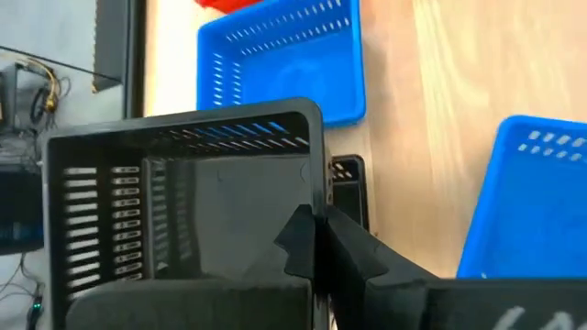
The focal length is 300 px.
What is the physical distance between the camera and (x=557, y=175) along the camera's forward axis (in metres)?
0.197

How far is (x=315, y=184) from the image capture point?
0.092m

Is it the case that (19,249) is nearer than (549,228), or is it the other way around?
(549,228)

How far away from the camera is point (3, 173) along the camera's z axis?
6.219 ft

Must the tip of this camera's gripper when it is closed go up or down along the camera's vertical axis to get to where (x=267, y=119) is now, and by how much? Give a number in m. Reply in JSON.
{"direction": "up", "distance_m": 0.036}

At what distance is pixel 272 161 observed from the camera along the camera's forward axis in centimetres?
15.2

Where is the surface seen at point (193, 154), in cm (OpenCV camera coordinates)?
(-5.6, -0.7, 16.3)

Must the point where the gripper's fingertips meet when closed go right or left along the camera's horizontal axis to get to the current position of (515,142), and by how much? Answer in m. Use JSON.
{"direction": "right", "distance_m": 0.131}

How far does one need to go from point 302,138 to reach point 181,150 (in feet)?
0.230

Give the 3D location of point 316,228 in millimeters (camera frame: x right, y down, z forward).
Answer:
(6, 18, 88)

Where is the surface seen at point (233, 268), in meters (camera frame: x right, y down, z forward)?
(-0.034, 0.054, 0.159)

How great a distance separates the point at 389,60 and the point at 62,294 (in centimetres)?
26.9

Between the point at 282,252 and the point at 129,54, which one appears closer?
the point at 282,252

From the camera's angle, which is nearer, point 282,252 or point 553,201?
point 282,252

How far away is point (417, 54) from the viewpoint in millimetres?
244

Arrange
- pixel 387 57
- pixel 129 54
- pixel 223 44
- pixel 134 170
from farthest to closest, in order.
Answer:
pixel 129 54, pixel 223 44, pixel 387 57, pixel 134 170

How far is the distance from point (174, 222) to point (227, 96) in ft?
0.514

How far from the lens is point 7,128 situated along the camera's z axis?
214.7cm

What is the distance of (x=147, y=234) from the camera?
17.2cm

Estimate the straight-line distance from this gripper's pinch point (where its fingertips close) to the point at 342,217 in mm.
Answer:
20

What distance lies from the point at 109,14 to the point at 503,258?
2.441m

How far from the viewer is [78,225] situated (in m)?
0.144

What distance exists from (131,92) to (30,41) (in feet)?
9.959

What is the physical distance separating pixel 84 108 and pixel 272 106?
8.004 feet

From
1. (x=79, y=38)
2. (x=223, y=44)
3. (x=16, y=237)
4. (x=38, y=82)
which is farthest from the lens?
(x=38, y=82)

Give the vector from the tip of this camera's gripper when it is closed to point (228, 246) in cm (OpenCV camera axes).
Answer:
(-4.6, 2.3, 5.1)

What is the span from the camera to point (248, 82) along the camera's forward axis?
1.013 ft
